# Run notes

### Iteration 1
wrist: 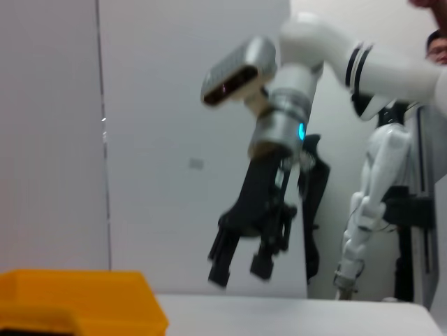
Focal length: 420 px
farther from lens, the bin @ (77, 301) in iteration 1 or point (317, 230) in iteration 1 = point (317, 230) in iteration 1

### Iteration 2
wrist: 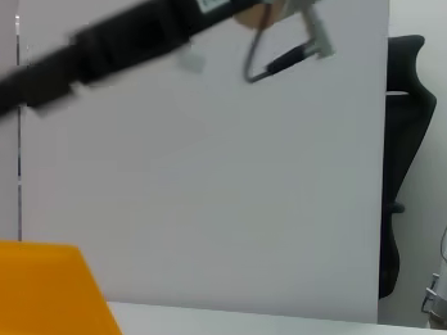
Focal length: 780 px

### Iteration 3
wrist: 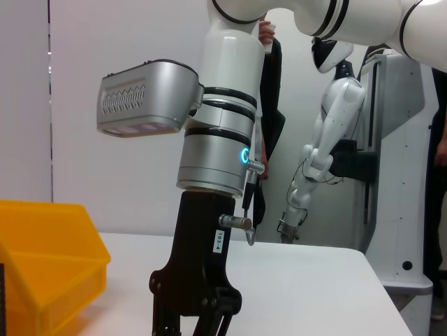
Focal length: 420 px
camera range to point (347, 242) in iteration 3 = 232.1 cm
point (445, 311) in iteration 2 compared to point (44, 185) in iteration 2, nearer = point (44, 185) in iteration 2
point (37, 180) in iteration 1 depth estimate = 68.9 cm
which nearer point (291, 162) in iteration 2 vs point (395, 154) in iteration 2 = point (291, 162) in iteration 2
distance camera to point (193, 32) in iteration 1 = 83.4 cm
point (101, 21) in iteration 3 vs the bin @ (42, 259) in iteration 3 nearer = the bin @ (42, 259) in iteration 3
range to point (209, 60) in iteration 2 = 81.2 cm
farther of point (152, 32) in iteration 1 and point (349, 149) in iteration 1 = point (349, 149) in iteration 1
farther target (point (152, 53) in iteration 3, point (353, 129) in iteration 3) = point (353, 129) in iteration 3
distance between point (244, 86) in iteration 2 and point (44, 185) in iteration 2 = 24.9 cm
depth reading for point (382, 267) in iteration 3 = 176.1 cm
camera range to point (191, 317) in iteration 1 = 69.7 cm
